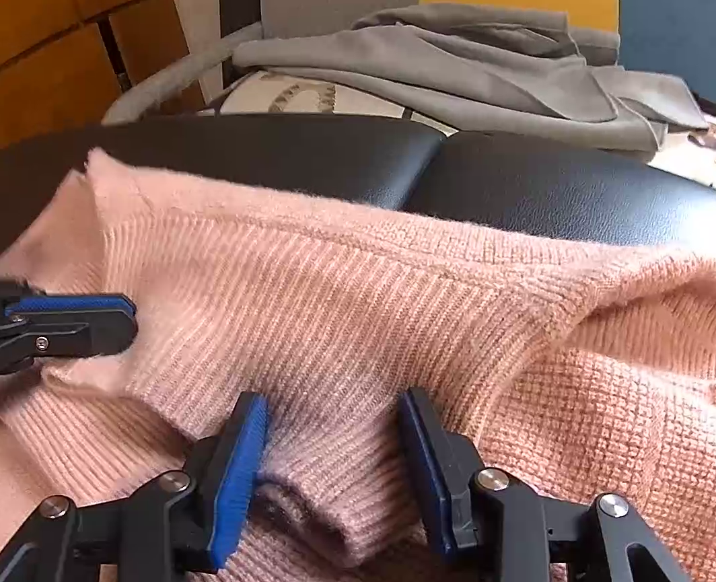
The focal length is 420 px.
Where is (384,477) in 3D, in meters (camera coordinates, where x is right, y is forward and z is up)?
(0.008, 0.105, -0.051)

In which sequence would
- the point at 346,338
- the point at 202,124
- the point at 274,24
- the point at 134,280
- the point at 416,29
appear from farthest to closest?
the point at 274,24 > the point at 416,29 > the point at 202,124 > the point at 134,280 > the point at 346,338

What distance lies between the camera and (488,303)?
0.129m

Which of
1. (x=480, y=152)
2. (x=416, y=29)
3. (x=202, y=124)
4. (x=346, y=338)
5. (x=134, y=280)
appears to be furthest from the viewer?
(x=416, y=29)

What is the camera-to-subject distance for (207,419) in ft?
0.382

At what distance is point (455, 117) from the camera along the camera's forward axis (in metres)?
0.500

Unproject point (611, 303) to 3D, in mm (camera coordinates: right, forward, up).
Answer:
(93, 132, -4)

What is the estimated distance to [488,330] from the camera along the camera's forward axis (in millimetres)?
124

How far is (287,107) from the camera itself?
576mm

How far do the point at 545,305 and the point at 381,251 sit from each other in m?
0.060

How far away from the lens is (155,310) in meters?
0.147

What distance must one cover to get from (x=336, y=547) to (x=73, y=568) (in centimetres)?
6.8

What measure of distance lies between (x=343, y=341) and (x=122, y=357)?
0.087 metres

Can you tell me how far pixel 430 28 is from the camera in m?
0.588

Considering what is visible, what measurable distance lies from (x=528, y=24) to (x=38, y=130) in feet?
3.544

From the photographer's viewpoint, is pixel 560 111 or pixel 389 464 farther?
pixel 560 111

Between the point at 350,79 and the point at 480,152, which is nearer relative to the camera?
the point at 480,152

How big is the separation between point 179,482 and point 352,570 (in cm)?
5.7

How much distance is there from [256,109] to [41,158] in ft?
1.109

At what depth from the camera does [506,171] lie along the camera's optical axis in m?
0.252

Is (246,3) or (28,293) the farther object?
(246,3)

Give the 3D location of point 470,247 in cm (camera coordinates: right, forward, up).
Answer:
(4.2, 15.2, 1.6)

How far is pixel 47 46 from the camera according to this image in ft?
2.226
